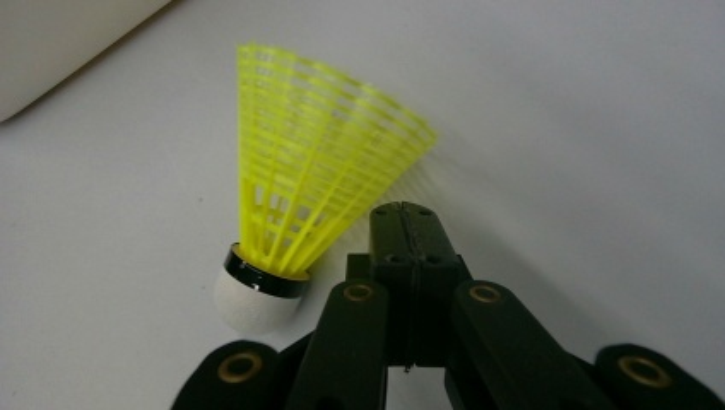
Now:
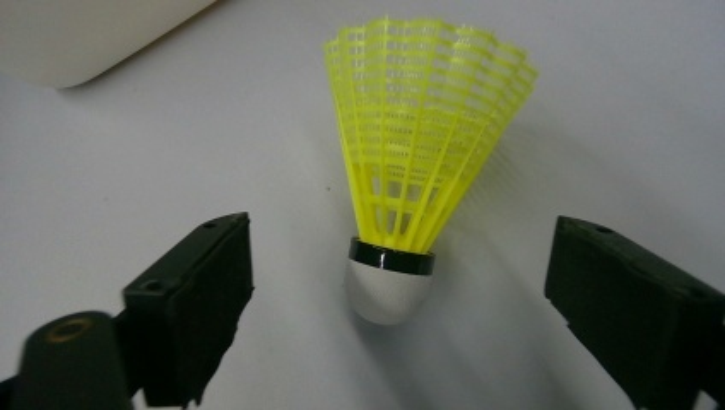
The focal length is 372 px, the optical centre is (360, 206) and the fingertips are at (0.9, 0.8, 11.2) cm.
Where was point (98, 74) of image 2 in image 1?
[23, 108]
